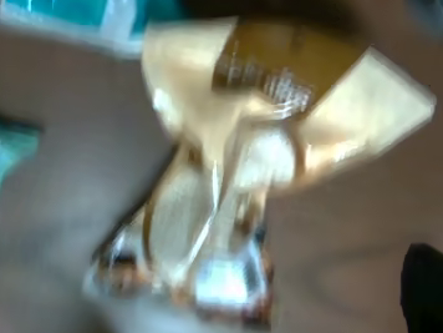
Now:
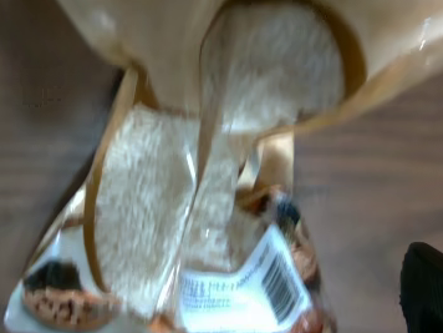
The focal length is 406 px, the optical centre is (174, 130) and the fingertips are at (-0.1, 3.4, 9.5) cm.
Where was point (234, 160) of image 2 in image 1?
[236, 201]
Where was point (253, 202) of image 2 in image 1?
[241, 225]
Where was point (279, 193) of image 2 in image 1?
[255, 224]
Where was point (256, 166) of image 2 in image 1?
[246, 206]
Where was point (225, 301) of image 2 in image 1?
[223, 277]
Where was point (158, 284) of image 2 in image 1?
[183, 269]
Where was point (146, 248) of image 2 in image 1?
[180, 246]
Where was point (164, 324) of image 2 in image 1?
[182, 294]
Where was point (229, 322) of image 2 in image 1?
[222, 290]
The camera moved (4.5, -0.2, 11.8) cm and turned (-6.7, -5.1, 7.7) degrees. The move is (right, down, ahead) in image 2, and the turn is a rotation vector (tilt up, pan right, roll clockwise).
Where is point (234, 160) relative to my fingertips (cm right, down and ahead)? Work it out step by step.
Same point in image 1: (236, 201)
Lens distortion: small
Without the rotation = (236, 201) rotated by (6.7, 5.1, -7.7) degrees = (278, 142)
Parallax in x = 278 - 234 = 44 px
Pixels from centre = 278 - 174 = 104 px
Depth = (focal length * move right - pixels from centre * move ahead) / parallax = (406 * 4.5 - 104 * 11.8) / 44 = (1827 - 1227.2) / 44 = 599.8 / 44 = 13.6 cm
Right of the camera = (x - centre x) * depth / focal length = (234 - 174) * 13.6 / 406 = 2.0 cm
Down from the camera = (y - centre y) * depth / focal length = (160 - 130) * 13.6 / 406 = 1.0 cm
Offset = (right, down, depth) - fingertips = (2.0, 1.0, 13.6) - (-0.1, 3.4, 9.5) = (2.1, -2.4, 4.1) cm
Between the fingers? no
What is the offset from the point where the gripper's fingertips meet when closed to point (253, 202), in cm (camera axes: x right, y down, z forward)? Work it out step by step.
Same point in image 1: (241, 225)
Lens distortion: small
Without the rotation = (241, 225) rotated by (6.7, 5.1, -7.7) degrees = (286, 165)
Parallax in y = 165 - 202 = -37 px
Pixels from centre = 165 - 130 = 35 px
Depth = (focal length * move down - pixels from centre * move ahead) / parallax = (406 * (-0.2) - 35 * 11.8) / (-37) = (-81.2 - 413) / (-37) = -494.2 / (-37) = 13.4 cm
Right of the camera = (x - centre x) * depth / focal length = (253 - 174) * 13.4 / 406 = 2.6 cm
Down from the camera = (y - centre y) * depth / focal length = (202 - 130) * 13.4 / 406 = 2.4 cm
Offset = (right, down, depth) - fingertips = (2.6, 2.4, 13.4) - (-0.1, 3.4, 9.5) = (2.7, -1.0, 3.9) cm
Between the fingers? no
